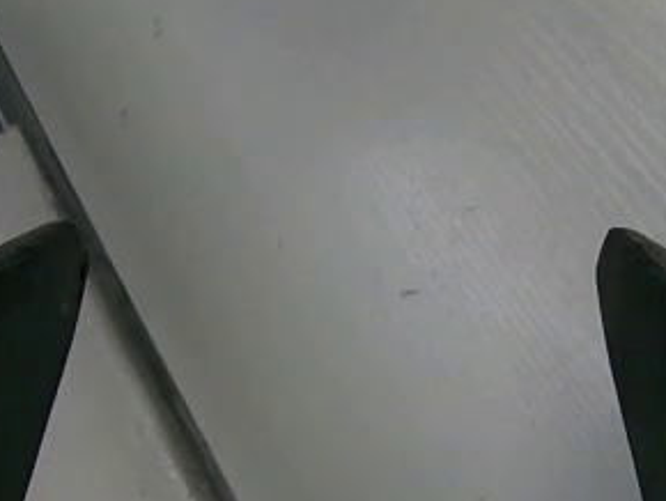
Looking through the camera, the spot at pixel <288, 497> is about 33.5cm away.
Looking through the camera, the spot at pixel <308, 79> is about 32.8cm away.
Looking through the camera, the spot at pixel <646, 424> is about 12.5cm away.
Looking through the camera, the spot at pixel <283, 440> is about 33.7cm away.
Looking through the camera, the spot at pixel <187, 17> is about 36.7cm away.
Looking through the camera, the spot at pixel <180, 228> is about 36.9cm away.
